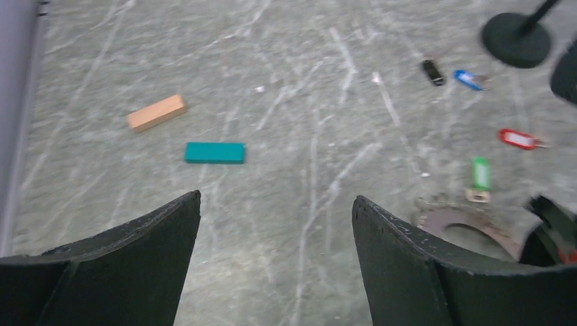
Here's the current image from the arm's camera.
Input: Estimate the green tag's position minus the fingertip point, component-wise along the camera axes x right, y down, z forward, in m.
Output: (0.258, -0.009, 0.229)
